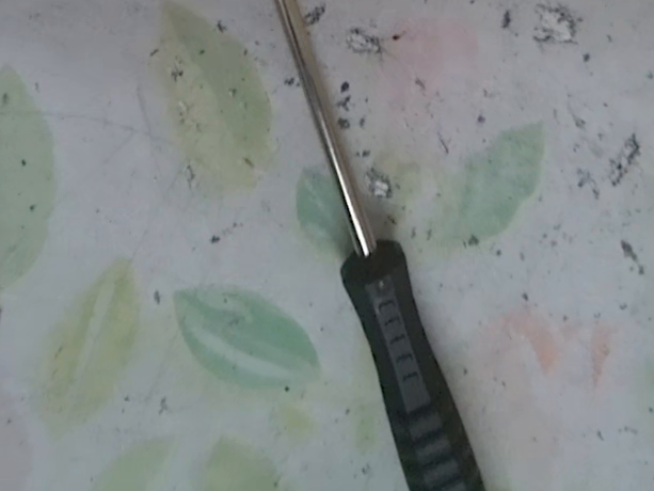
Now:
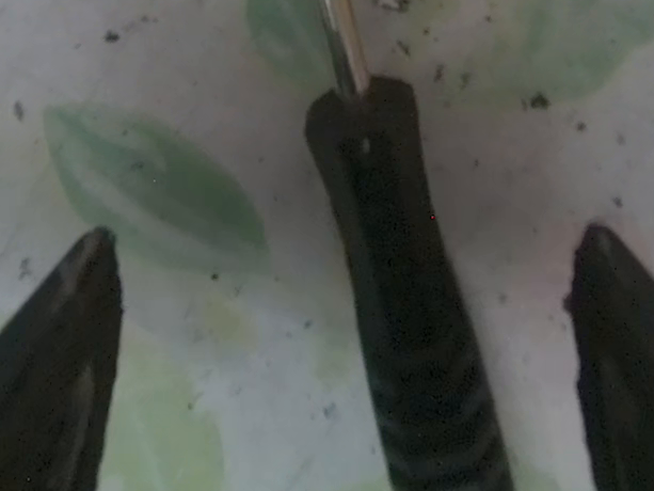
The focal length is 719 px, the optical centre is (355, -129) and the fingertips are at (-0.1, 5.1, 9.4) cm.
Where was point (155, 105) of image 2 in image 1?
[243, 279]
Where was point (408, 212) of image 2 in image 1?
[406, 323]
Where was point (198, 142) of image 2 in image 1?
[272, 299]
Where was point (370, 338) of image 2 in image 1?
[393, 409]
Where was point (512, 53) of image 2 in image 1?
[454, 214]
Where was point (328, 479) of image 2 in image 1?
out of view
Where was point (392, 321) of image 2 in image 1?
[403, 394]
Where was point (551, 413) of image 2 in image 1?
[504, 445]
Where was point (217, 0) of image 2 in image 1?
[278, 207]
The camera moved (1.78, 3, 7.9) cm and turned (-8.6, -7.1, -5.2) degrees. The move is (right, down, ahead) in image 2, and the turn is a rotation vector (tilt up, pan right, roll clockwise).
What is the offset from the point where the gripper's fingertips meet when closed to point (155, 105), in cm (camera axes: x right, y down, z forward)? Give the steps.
In image 1: (243, 279)
Lens distortion: small
Corrected for the turn = (243, 279) rotated by (8.6, 7.1, 5.2) degrees = (309, 136)
Disparity in x = 309 − 155 = 154 px
Pixels from centre = 309 − 355 = -46 px
Depth = (focal length × move right − pixels from centre × move ahead) / disparity = (719 × 1.78 − (-46) × 7.9) / 154 = (1279.82 − (-363.4)) / 154 = 1643.22 / 154 = 10.7 cm
Right of the camera ≈ -3.0 cm
Down from the camera ≈ 3.2 cm
Offset = (right, down, depth) − fingertips = (-3.0, 3.2, 10.7) − (-0.1, 5.1, 9.4) = (-2.9, -1.9, 1.3) cm
Between the fingers? no
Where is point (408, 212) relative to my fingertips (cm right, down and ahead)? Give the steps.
In image 1: (406, 323)
Lens distortion: small, but non-square pixels can throw off triangulation
Depth by eye ≈ 10.0 cm
Right of the camera ≈ 0.7 cm
Down from the camera ≈ 4.5 cm
Offset = (right, down, depth) − fingertips = (0.7, 4.5, 10.0) − (-0.1, 5.1, 9.4) = (0.8, -0.6, 0.6) cm
Between the fingers? maybe
